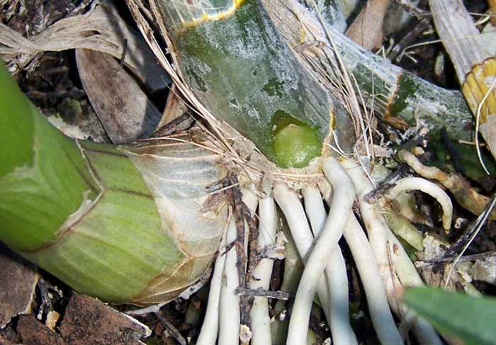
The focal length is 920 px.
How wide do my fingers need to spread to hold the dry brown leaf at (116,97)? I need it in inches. 0.5 inches
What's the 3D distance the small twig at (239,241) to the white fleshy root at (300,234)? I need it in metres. 0.012 metres
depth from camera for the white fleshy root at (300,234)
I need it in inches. 7.3 inches
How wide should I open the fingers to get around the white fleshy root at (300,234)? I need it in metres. 0.004 metres
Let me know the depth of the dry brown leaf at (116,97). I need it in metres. 0.219 metres
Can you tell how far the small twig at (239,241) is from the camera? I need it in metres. 0.186 metres
